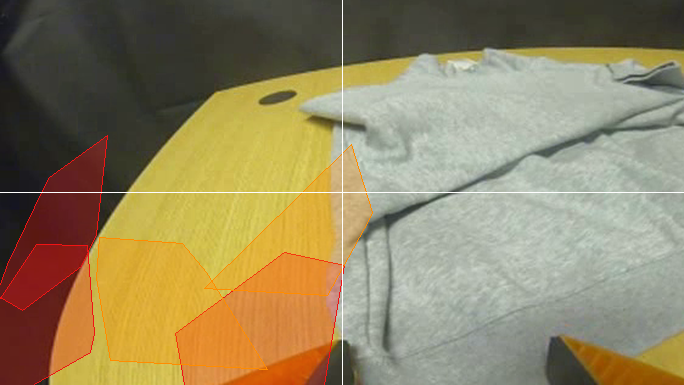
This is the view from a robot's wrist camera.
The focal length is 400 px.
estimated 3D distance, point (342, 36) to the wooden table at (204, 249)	50.2 centimeters
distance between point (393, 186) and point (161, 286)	17.5 centimeters
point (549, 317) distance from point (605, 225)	8.0 centimeters
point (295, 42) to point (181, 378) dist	59.3 centimeters
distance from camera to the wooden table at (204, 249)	26.0 centimeters
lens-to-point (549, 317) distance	14.7 centimeters
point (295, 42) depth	61.8 centimeters
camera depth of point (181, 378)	16.8 centimeters
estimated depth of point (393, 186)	25.6 centimeters
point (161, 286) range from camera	23.4 centimeters
